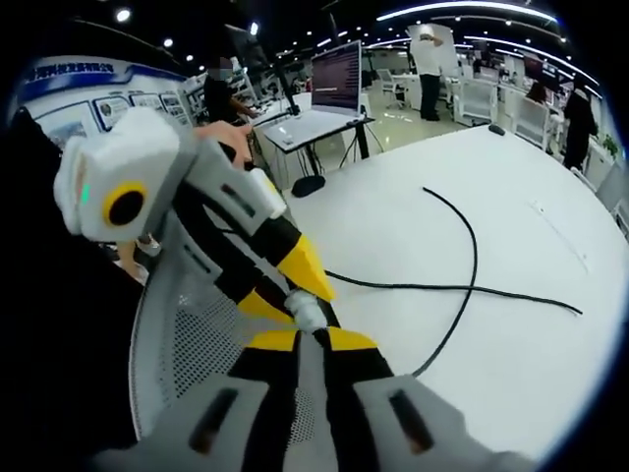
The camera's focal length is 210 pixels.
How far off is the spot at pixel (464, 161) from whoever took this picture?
0.503 m
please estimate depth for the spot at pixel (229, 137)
0.154 m
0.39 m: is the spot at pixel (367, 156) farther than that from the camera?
yep
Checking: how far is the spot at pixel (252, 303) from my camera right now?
0.133 m
